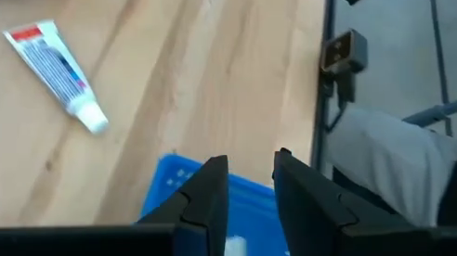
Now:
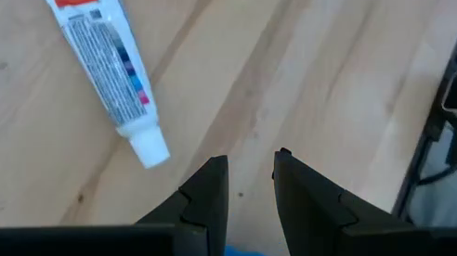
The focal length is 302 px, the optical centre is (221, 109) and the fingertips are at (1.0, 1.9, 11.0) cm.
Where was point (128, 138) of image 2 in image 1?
[75, 113]
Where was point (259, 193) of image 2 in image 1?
[189, 146]
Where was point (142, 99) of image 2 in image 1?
[81, 85]
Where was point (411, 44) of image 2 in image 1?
[285, 31]
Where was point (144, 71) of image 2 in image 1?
[81, 71]
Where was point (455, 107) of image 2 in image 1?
[329, 64]
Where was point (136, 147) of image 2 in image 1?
[82, 119]
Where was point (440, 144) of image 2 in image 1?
[334, 97]
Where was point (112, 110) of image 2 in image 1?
[61, 95]
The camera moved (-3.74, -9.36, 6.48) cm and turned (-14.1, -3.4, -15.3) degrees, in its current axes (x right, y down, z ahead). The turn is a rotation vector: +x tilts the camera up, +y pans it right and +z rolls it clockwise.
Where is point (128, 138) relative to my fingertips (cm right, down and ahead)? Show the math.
In image 1: (75, 113)
Lens distortion: small
With the camera's turn undone = (75, 113) rotated by (14.1, 3.4, 15.3) degrees = (105, 2)
Parallax in y = 2 - 138 = -136 px
Pixels from centre = 2 - 109 = -107 px
Depth = (focal length * move down - pixels from centre * move ahead) / parallax = (302 * (-9.36) - (-107) * 6.48) / (-136) = (-2826.72 - (-693.36)) / (-136) = -2133.36 / (-136) = 15.7 cm
Right of the camera = (x - centre x) * depth / focal length = (128 - 221) * 15.7 / 302 = -4.8 cm
Down from the camera = (y - centre y) * depth / focal length = (138 - 109) * 15.7 / 302 = 1.5 cm
Offset = (right, down, depth) - fingertips = (-4.8, 1.5, 15.7) - (1.0, 1.9, 11.0) = (-5.8, -0.4, 4.7) cm
Would closing now pinch that exact spot? no
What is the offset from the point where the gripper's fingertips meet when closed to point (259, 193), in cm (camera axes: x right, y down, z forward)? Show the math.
In image 1: (189, 146)
Lens distortion: small
With the camera's turn undone = (189, 146) rotated by (14.1, 3.4, 15.3) degrees = (208, 65)
Parallax in y = 65 - 193 = -128 px
Pixels from centre = 65 - 109 = -44 px
Depth = (focal length * move down - pixels from centre * move ahead) / parallax = (302 * (-9.36) - (-44) * 6.48) / (-128) = (-2826.72 - (-285.12)) / (-128) = -2541.6 / (-128) = 19.9 cm
Right of the camera = (x - centre x) * depth / focal length = (259 - 221) * 19.9 / 302 = 2.5 cm
Down from the camera = (y - centre y) * depth / focal length = (193 - 109) * 19.9 / 302 = 5.5 cm
Offset = (right, down, depth) - fingertips = (2.5, 5.5, 19.9) - (1.0, 1.9, 11.0) = (1.5, 3.6, 8.9) cm
Would closing now pinch that exact spot? no
